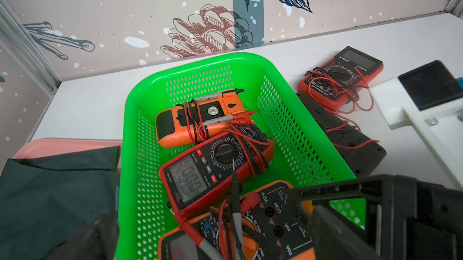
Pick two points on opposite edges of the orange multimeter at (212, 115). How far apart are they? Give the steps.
True size ≈ 16.5 cm
Edge pixels: (156, 130), (244, 108)
Size in the image = √((244 − 156)² + (130 − 108)²) = 91 px
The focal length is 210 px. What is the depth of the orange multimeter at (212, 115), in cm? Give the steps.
Depth = focal length × true size ÷ size in the image = 210 × 16.5 ÷ 91 = 38.1 cm
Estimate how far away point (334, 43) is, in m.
0.551
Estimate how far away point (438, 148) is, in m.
0.131
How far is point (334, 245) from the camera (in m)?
0.079
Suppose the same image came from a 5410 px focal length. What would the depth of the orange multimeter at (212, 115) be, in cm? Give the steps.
Depth = focal length × true size ÷ size in the image = 5410 × 16.5 ÷ 91 = 980.9 cm
